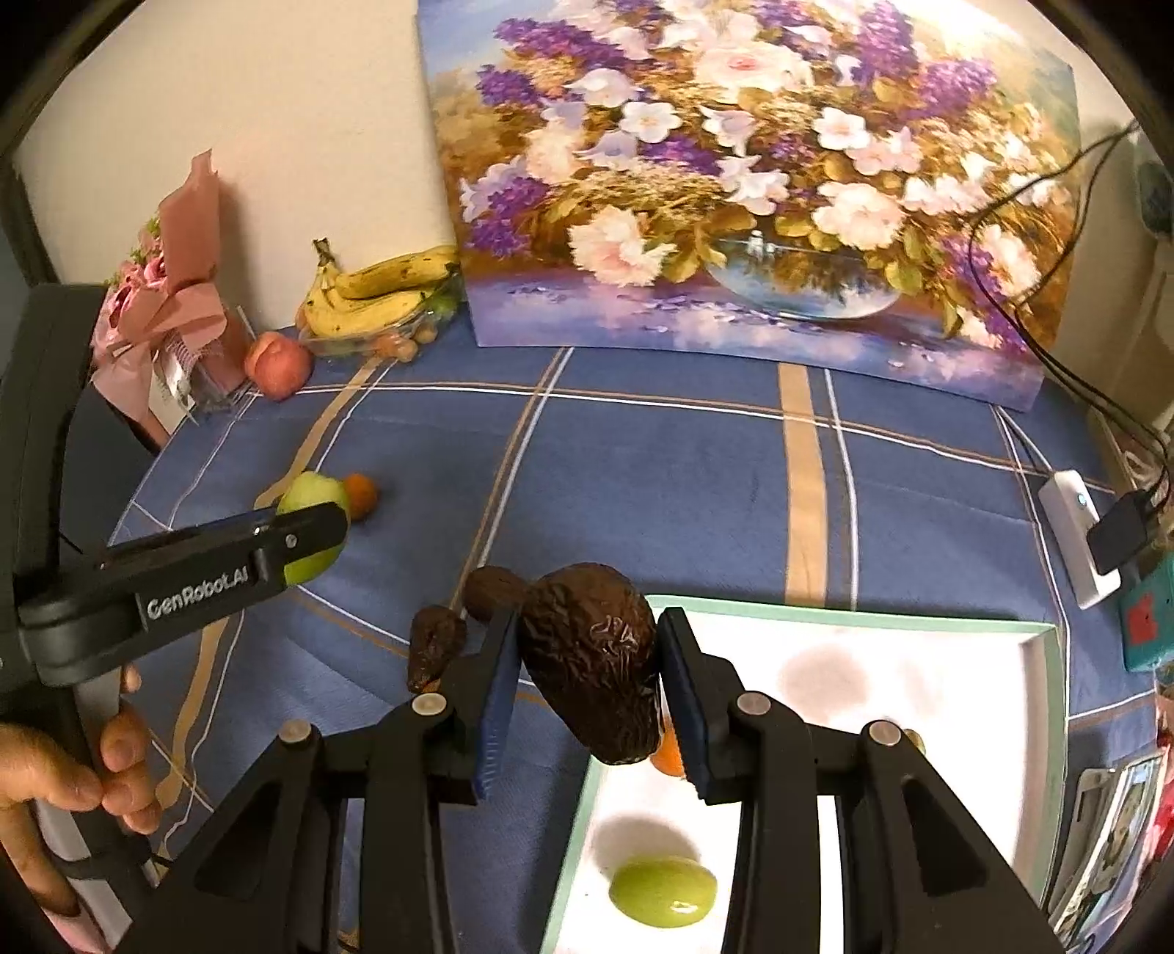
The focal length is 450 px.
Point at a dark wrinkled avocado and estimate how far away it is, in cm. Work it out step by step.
Location: (588, 630)
Edges: (527, 668), (656, 660)
Apparent size = √((656 - 527)² + (668 - 660)²) = 129 px
Actual size ≈ 3.3 cm
Distance from the camera = focal length × actual size / apparent size = 450 × 3.3 / 129 = 11.5 cm
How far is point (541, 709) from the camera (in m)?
0.227
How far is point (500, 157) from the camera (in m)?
0.287
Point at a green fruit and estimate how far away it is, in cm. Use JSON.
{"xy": [312, 488], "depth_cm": 16.6}
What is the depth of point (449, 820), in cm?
19.4
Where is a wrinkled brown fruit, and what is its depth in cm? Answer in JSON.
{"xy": [438, 630], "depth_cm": 23.6}
